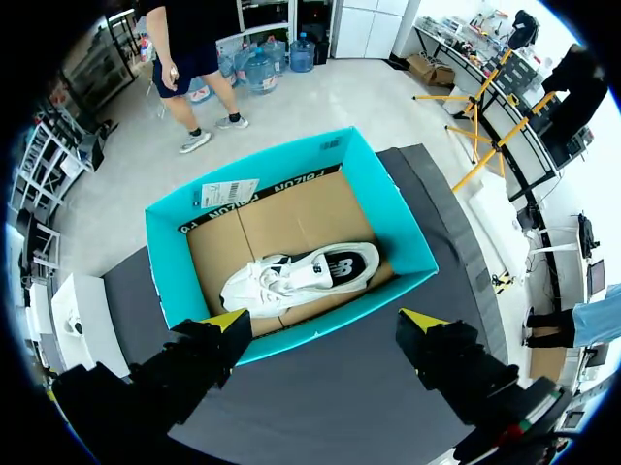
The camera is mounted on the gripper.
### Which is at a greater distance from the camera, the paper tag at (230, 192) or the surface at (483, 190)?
surface at (483, 190)

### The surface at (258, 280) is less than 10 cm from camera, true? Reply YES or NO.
NO

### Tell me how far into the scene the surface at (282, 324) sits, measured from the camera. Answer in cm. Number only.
36.6

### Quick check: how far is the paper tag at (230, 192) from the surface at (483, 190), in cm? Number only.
174.3

